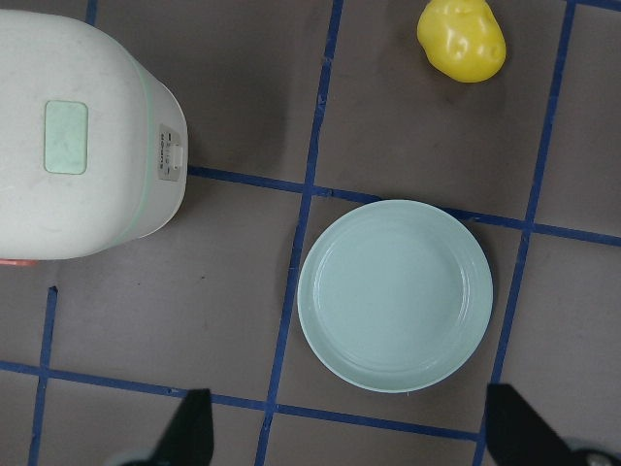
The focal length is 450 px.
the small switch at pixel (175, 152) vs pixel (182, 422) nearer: pixel (182, 422)
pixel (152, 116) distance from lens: 32.2 centimetres
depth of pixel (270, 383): 49.3 centimetres
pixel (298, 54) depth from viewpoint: 46.3 centimetres
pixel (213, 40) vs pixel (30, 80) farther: pixel (213, 40)
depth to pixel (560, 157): 47.8 centimetres
